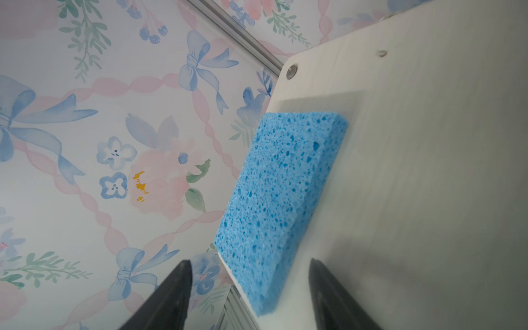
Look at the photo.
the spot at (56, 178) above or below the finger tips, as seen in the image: above
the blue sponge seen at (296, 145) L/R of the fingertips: right
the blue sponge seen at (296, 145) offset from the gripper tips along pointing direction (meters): 0.054
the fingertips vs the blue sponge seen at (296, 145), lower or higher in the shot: lower
